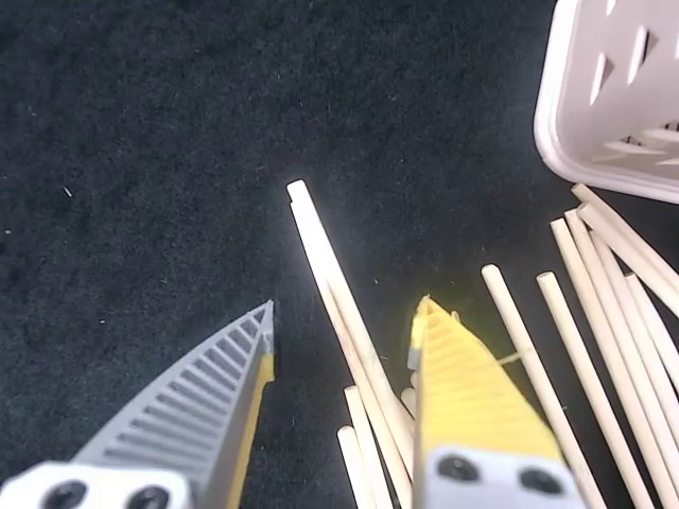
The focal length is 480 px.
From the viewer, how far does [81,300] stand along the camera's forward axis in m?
0.16

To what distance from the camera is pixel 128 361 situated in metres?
0.16

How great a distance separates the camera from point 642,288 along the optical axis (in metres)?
0.17

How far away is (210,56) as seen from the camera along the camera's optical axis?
0.540 feet

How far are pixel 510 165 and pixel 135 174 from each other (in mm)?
128

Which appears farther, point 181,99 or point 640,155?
point 181,99

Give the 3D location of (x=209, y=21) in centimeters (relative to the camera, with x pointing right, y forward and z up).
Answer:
(-4.0, 16.5, 7.7)

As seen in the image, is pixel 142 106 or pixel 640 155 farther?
pixel 142 106

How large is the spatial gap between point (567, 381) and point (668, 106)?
9.4cm

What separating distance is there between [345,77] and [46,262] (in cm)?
11.8

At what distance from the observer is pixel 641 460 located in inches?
6.50

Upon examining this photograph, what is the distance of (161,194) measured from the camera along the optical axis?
0.16 meters

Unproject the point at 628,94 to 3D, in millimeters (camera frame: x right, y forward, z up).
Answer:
(77, 124, 39)

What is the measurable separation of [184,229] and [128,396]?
5.8 centimetres

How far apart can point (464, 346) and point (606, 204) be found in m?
0.08

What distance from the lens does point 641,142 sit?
0.13 meters

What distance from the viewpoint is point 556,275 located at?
16.6 centimetres

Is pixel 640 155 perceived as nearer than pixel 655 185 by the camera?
Yes

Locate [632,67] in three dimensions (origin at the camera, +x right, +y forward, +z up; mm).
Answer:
(77, 122, 46)

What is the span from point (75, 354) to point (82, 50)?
0.10 meters

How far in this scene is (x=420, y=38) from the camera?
16.7cm
